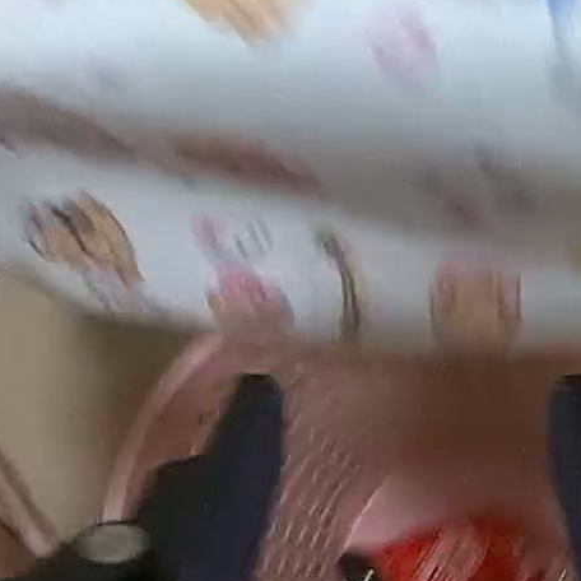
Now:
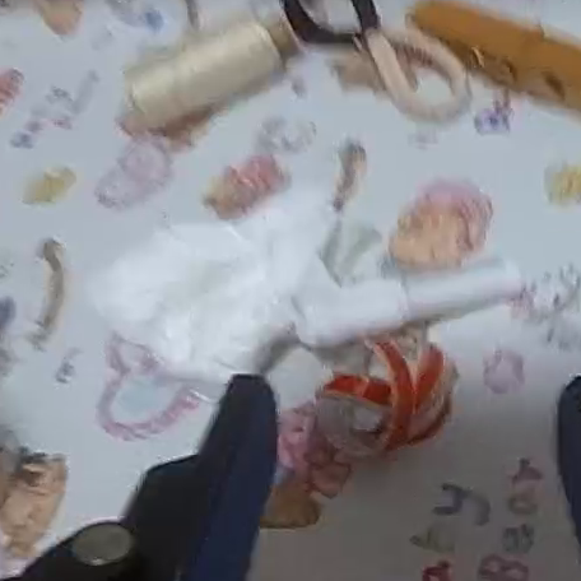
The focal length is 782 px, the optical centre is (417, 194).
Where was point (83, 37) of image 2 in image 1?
out of view
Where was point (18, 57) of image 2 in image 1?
out of view
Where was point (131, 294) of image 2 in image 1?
out of view
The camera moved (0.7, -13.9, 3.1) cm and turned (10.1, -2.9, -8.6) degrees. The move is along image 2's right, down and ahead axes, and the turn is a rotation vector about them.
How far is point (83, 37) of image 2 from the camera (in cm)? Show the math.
In image 1: out of view, so can't triangulate
Depth by eye ≈ 29.1 cm
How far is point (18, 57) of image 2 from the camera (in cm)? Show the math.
In image 1: out of view, so can't triangulate
Depth by eye ≈ 29.3 cm
